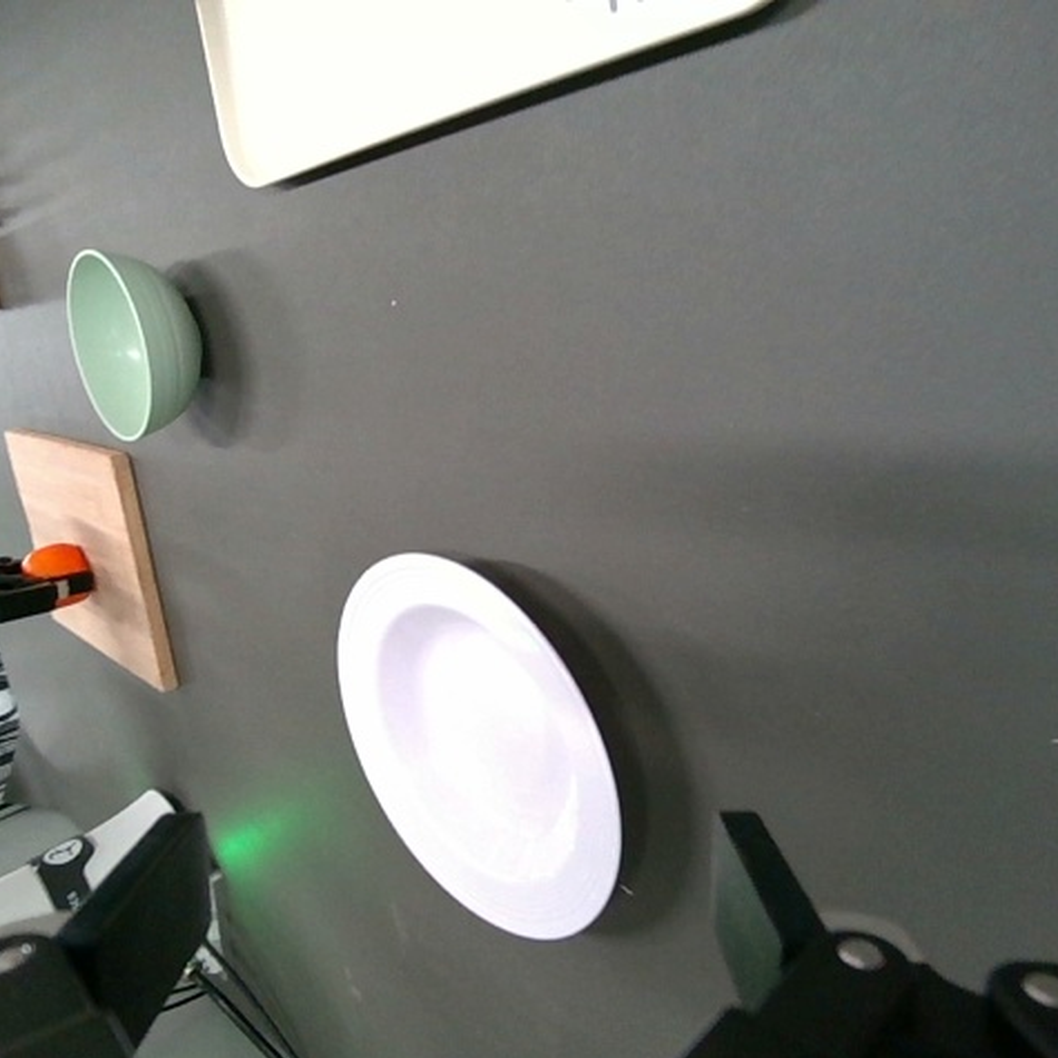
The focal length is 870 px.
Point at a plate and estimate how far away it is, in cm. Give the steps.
Location: (475, 745)
Edges: (386, 559), (573, 933)
Size in pixels = sqrt((573 - 386)^2 + (933 - 559)^2) = 418 px
Real size ≈ 21.6 cm
Distance = focal length * real size / size in pixels = 870 * 21.6 / 418 = 45.0 cm
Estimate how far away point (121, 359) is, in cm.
64.9
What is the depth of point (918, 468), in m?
0.290
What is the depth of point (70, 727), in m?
1.207
